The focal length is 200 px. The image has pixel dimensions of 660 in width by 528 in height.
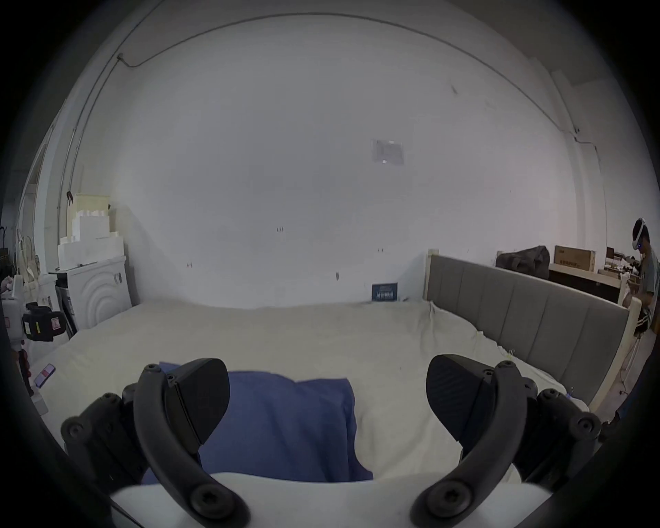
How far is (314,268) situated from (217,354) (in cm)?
71.4

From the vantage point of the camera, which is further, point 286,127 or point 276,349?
point 286,127

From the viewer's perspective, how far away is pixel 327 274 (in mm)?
1168

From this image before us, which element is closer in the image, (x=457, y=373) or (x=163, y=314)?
(x=457, y=373)

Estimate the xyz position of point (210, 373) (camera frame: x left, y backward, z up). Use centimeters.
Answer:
(5.4, -6.9, -5.0)

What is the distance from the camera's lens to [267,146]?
100.9 centimetres

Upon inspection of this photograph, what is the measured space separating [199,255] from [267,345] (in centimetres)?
79.1

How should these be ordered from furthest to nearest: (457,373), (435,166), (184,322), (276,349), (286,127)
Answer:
(435,166), (286,127), (184,322), (276,349), (457,373)

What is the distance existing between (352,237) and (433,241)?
57.3cm

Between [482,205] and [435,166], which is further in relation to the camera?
[482,205]

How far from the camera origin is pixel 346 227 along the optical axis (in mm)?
1137

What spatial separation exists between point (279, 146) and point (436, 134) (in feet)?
3.62

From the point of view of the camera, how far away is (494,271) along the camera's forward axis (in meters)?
0.61

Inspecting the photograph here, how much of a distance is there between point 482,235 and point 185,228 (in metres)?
2.16

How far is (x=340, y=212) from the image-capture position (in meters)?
1.12

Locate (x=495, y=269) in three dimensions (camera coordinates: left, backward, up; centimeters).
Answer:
(-67.6, -61.6, -2.0)

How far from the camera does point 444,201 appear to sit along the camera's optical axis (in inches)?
46.00

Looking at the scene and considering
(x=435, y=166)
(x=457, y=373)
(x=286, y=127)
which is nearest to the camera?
(x=457, y=373)

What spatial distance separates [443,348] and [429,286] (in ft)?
1.86

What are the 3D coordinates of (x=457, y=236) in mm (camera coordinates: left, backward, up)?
(-917, -1218, 202)

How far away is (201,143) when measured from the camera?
3.111 ft

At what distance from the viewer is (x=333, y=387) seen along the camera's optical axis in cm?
46.7

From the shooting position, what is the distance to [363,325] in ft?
2.82
